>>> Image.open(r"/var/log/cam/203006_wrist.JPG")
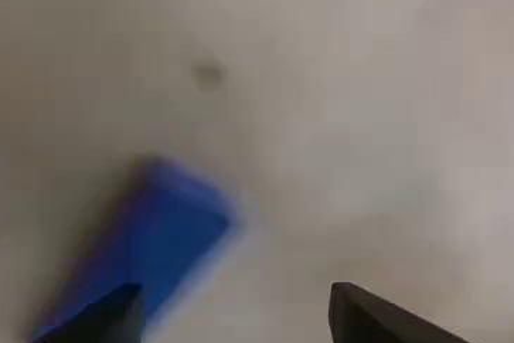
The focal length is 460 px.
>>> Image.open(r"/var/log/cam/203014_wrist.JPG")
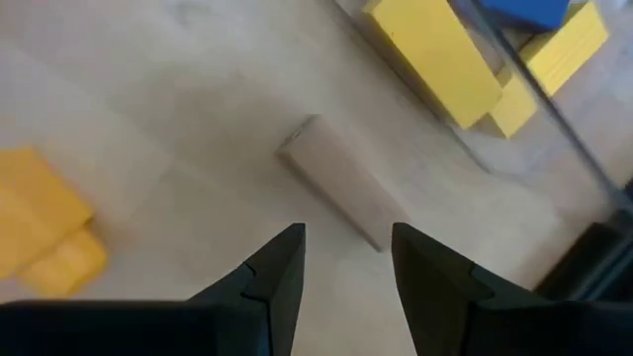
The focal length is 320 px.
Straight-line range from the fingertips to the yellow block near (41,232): 11 centimeters.
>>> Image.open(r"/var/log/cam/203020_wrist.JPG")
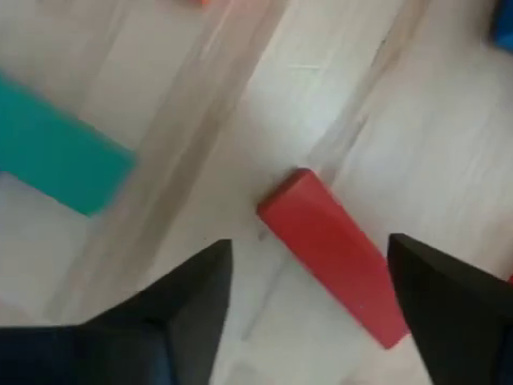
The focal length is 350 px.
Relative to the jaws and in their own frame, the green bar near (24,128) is 9 centimeters left, 4 centimeters up and 1 centimeter forward.
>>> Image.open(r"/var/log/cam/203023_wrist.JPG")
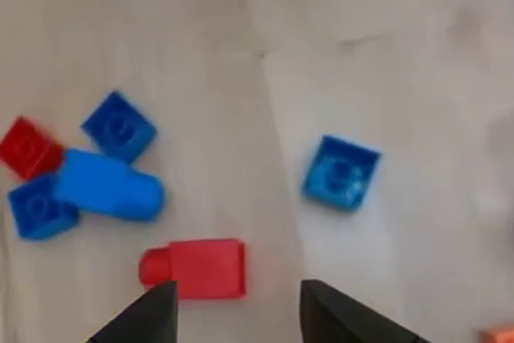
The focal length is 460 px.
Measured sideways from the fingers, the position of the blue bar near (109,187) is 6 centimeters left.
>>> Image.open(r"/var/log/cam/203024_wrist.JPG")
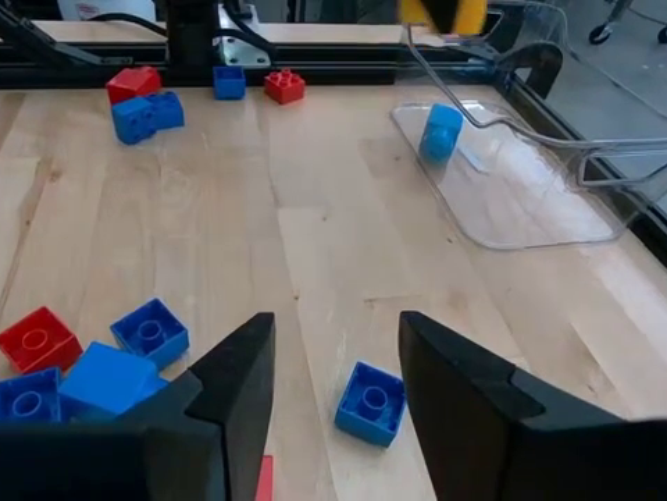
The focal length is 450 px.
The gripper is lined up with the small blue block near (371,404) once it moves 3 centimeters right and 11 centimeters down.
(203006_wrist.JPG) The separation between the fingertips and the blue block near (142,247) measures 3 centimeters.
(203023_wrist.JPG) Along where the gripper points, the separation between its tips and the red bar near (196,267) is 12 centimeters.
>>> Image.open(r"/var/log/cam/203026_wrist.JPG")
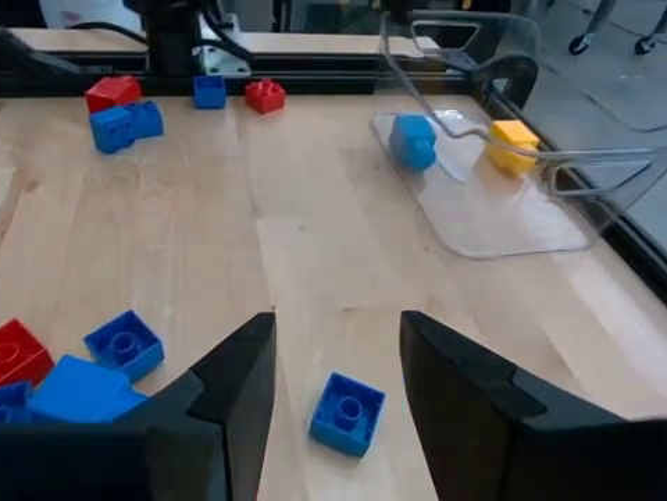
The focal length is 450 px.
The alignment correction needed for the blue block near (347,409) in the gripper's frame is 2 centimeters right and 11 centimeters down.
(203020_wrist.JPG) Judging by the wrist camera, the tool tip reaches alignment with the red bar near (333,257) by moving down.
